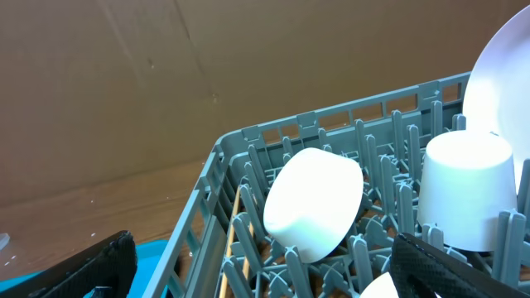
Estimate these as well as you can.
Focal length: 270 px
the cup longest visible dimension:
102 mm
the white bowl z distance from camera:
228 mm
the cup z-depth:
209 mm
